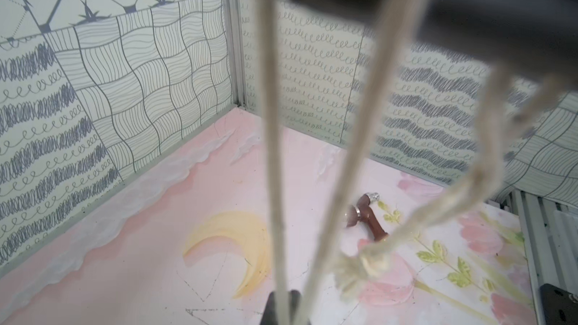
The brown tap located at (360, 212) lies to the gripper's right.
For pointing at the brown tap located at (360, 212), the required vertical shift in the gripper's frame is down.
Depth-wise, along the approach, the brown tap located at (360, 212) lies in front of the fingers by 11.6in.
